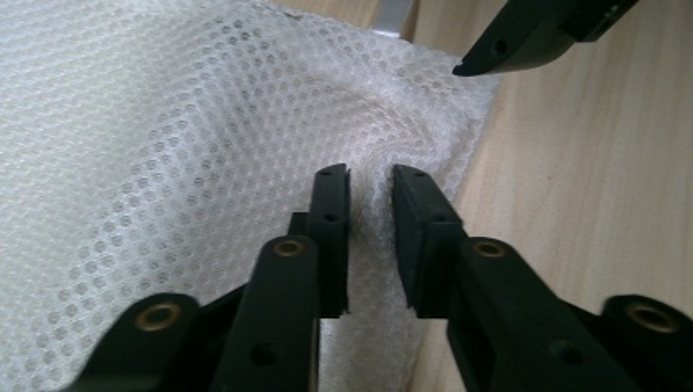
<question>What's the straight distance from the spot at pixel x=170, y=141 over to the spot at pixel x=672, y=159?
(1) 253 mm (2) 101 mm (3) 160 mm</question>
<answer>3</answer>
<question>What's the straight distance from the spot at pixel x=110, y=204 over to the spot at pixel x=103, y=291 in mm?</question>
<answer>23 mm.</answer>
<question>What's the straight distance from the spot at pixel x=571, y=250 over to the spot at pixel x=205, y=203?
(1) 182 mm (2) 112 mm</question>
<answer>2</answer>
<question>Tell which is farther away: the spot at pixel x=672, y=159 or the spot at pixel x=170, y=141.
(1) the spot at pixel x=170, y=141 (2) the spot at pixel x=672, y=159</question>
<answer>2</answer>
